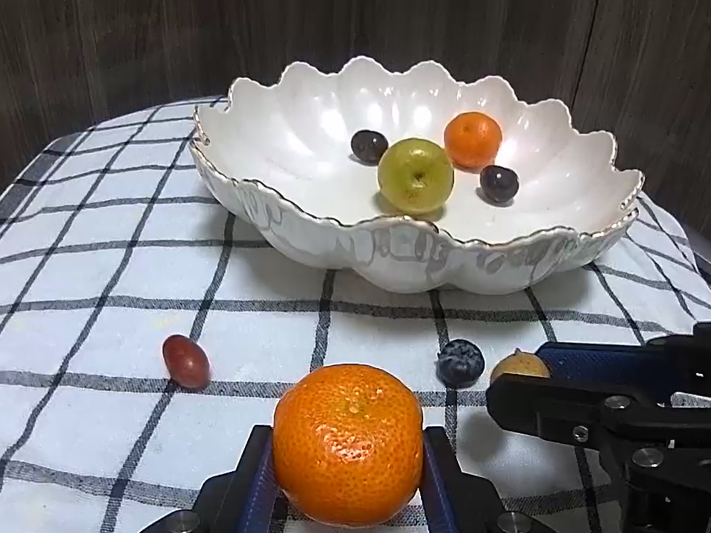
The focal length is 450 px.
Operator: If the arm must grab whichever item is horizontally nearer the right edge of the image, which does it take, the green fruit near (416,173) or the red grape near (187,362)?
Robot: the green fruit
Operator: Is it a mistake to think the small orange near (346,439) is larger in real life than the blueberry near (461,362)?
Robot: no
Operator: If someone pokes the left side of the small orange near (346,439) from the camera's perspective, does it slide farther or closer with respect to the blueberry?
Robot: closer
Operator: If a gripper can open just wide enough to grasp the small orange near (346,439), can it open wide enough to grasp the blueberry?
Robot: yes
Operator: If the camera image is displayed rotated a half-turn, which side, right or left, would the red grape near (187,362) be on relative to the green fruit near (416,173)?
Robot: right
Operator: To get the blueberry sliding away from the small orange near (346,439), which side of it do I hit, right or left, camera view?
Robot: left
